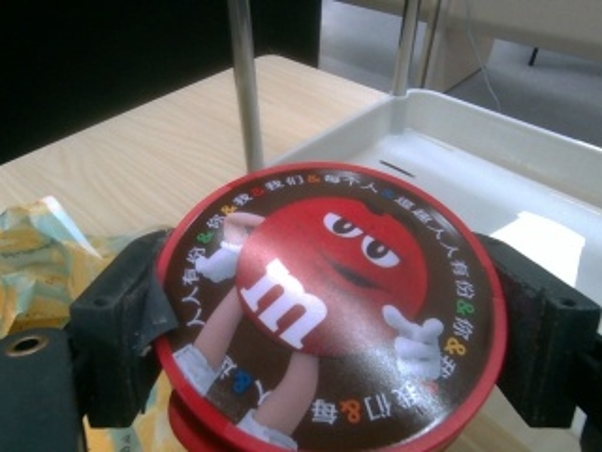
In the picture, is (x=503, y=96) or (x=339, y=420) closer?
(x=339, y=420)

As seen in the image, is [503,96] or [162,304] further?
[503,96]

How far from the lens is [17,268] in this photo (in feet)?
0.83

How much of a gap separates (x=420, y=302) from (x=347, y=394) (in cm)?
2.3

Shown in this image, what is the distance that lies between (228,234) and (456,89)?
2143 mm

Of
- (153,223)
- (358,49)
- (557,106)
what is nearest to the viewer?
(153,223)

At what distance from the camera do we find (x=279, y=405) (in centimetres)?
6.5

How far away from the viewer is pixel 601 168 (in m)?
0.30

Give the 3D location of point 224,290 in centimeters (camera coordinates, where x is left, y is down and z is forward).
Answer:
(1.5, 1.2, 7.7)

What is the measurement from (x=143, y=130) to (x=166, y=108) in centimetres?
5.5

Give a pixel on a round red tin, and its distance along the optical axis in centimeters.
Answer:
[330,306], 7.6 centimeters

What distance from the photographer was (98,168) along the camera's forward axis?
41.0 centimetres

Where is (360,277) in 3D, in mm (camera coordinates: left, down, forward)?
(-11, 10, 80)

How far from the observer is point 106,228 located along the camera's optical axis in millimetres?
347

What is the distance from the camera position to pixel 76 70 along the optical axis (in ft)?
2.81

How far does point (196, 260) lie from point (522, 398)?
0.221ft

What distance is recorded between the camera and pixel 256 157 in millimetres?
266

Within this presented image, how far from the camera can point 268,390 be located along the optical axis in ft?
0.22
